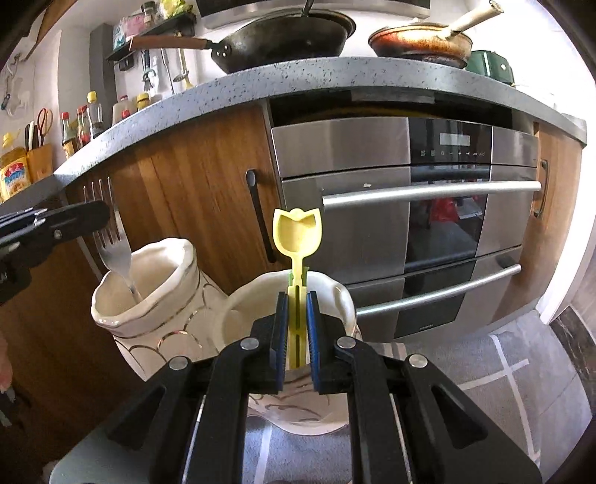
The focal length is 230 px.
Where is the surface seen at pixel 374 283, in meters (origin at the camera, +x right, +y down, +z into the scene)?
(0.151, 0.076, 0.416)

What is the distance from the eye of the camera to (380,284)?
0.415 m

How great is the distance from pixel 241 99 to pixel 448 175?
341mm

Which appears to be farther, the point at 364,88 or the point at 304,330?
the point at 364,88

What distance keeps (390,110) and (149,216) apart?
465mm

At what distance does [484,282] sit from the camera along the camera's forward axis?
37.1cm

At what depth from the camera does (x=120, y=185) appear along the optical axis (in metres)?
0.308

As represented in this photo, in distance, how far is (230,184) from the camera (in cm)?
32.2

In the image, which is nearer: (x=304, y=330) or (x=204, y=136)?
(x=304, y=330)

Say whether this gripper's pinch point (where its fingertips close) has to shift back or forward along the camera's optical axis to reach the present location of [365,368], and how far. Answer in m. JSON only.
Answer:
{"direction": "back", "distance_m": 0.064}

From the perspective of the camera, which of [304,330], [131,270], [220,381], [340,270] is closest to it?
[220,381]

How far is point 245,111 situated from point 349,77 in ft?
0.479

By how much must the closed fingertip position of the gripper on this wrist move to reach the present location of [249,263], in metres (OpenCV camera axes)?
(-0.081, -0.002, 0.263)

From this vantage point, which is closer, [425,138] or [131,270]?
[131,270]

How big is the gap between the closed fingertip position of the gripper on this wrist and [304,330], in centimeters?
1.8

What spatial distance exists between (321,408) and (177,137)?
358 mm

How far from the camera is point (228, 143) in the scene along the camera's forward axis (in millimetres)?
291

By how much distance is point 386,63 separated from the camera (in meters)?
0.209

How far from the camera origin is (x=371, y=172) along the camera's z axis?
0.316 metres

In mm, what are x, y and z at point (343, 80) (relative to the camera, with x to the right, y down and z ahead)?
(59, -201, 226)

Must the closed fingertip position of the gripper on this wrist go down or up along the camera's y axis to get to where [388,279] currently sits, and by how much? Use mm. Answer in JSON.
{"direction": "down", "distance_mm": 33}

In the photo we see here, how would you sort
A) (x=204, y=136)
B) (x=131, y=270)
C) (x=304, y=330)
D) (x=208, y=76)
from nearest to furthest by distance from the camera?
(x=304, y=330)
(x=131, y=270)
(x=204, y=136)
(x=208, y=76)

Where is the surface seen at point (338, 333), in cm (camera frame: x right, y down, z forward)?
(1.8, 3.7, 8.9)

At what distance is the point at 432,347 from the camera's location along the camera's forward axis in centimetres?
55.6

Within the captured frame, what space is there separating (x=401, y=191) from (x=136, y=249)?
47.4 centimetres

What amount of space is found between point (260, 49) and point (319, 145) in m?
0.300

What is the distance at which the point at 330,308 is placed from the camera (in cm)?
13.2
